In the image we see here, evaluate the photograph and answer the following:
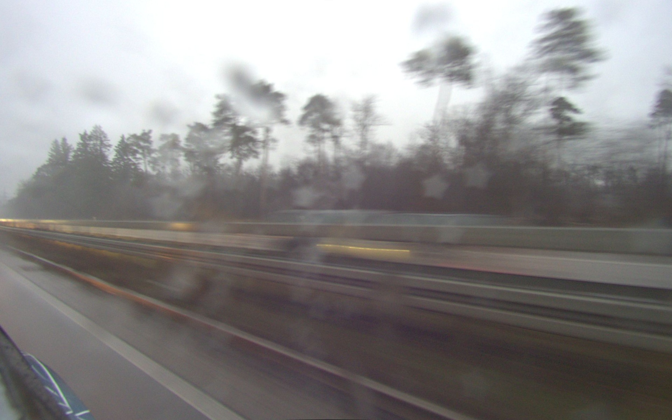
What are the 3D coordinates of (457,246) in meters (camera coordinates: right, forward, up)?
(1.25, 3.44, -0.36)

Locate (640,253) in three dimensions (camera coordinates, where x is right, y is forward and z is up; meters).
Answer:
(2.25, 2.54, -0.32)

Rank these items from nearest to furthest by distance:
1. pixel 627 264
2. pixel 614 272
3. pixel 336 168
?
1. pixel 627 264
2. pixel 614 272
3. pixel 336 168

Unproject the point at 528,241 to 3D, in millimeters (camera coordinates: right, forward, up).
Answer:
(1727, 3055, -280)

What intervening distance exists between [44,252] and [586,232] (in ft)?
53.2

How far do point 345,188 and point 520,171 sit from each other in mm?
28433

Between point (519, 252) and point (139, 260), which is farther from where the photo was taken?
point (139, 260)

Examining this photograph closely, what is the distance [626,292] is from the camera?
3030 millimetres

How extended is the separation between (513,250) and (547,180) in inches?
1015

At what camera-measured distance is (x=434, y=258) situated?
3.84 meters

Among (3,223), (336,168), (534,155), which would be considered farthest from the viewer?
(336,168)

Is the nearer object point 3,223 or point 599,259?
point 599,259

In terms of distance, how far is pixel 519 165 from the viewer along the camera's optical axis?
28386 mm

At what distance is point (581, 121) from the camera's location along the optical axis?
31710 mm

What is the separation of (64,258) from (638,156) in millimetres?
31097

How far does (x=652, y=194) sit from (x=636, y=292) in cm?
2761

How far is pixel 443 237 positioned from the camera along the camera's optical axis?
3.55 meters

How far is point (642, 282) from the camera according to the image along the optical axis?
3005 millimetres

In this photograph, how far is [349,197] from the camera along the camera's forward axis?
170 inches

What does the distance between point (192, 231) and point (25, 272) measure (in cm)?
2408

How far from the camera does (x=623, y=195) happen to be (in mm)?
27002

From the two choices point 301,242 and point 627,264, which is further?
point 301,242

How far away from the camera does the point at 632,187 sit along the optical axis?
23.5 m
